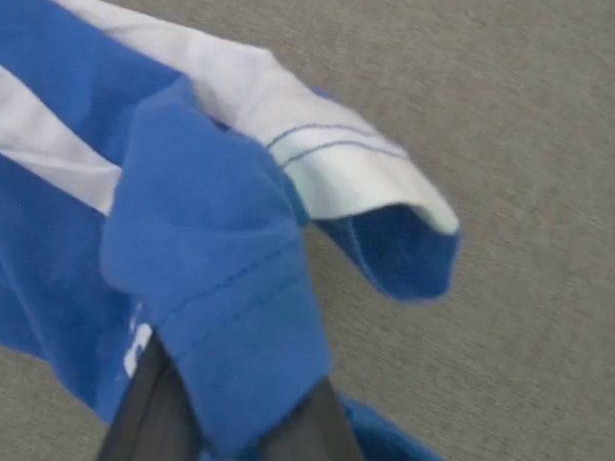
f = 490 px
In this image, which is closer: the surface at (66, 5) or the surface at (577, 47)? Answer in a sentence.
The surface at (66, 5) is closest.
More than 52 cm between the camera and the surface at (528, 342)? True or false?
False.
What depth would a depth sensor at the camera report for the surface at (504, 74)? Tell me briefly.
21.5 cm.
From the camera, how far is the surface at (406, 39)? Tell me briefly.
Roughly 20.7 cm from the viewpoint.
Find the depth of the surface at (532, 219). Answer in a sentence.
It's 21.3 cm away.
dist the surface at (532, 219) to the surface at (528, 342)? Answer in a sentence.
It's about 4.8 cm.
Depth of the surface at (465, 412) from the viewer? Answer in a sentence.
It's about 20.7 cm away.
